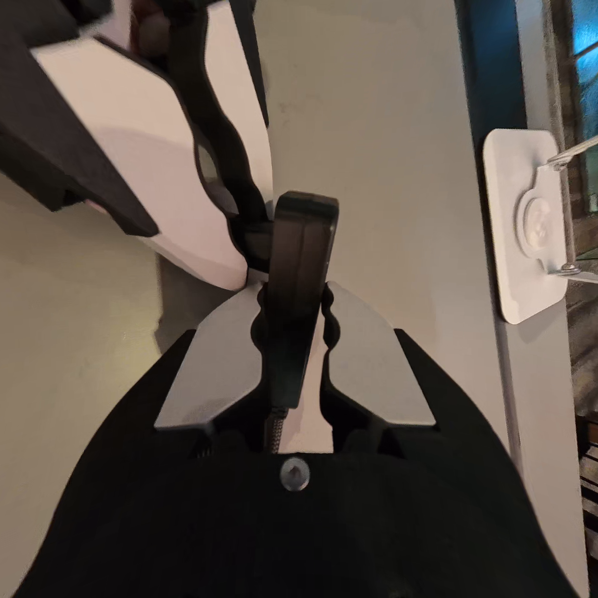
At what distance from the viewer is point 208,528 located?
4.3 cm

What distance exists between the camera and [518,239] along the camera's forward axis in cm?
30.1

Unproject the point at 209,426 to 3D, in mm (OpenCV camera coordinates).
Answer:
(-22, 32, 63)

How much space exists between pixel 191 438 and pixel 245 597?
1.24 inches

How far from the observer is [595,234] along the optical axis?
213.6cm

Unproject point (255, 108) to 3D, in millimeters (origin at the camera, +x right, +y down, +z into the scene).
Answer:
(-18, -79, 104)

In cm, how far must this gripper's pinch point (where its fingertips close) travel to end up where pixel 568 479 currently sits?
56.3

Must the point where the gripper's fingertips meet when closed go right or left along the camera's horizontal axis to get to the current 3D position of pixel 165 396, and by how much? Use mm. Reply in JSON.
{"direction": "left", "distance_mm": 36}

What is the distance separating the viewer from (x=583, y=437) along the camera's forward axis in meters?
1.831

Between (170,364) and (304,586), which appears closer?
(304,586)

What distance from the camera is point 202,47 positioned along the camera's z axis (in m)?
0.078

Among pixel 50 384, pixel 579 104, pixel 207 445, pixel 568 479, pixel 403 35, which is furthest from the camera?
pixel 579 104

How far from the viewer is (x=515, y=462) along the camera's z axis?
32.5 cm

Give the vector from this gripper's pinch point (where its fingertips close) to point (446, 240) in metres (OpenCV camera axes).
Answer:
(0.152, -0.054, 0.112)

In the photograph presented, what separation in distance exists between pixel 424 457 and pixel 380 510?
0.018 metres

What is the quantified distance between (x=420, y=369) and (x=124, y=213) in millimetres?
96

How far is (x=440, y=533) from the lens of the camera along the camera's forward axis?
0.043 m

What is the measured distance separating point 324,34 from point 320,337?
9.18 inches

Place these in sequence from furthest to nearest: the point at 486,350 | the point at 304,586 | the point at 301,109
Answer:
the point at 486,350 → the point at 301,109 → the point at 304,586

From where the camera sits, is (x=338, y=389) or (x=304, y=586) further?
(x=338, y=389)

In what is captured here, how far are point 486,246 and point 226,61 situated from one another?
0.313 metres

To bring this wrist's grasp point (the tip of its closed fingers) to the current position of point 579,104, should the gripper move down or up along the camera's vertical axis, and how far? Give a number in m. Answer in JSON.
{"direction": "up", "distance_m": 1.477}

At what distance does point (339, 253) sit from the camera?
20.3 centimetres

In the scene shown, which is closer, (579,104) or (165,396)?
(165,396)

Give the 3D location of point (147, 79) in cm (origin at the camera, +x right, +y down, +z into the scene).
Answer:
(-3.8, -5.6, 6.4)

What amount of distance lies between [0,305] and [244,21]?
0.166 meters

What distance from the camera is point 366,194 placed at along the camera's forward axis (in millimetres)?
213
